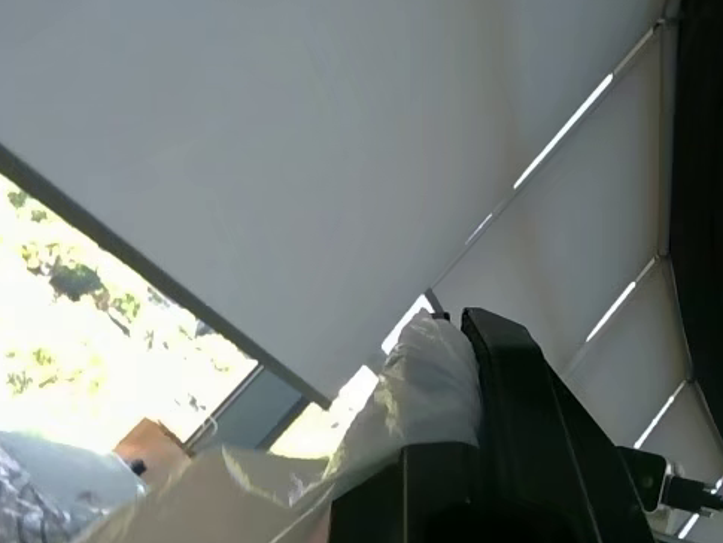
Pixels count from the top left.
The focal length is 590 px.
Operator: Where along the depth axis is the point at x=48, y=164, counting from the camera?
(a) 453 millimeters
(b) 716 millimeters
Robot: b
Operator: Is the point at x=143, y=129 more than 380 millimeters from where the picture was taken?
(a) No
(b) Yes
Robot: b
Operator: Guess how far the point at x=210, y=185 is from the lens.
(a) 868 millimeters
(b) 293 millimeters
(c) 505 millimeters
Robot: a
